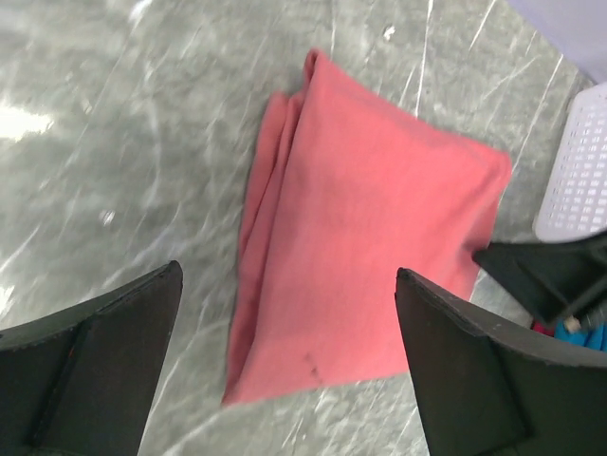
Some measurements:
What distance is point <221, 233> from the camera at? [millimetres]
256 millimetres
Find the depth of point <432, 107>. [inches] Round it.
13 inches
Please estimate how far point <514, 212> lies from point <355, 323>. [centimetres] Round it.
29 centimetres
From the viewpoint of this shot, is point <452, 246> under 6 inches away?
no
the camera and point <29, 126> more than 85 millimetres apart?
yes
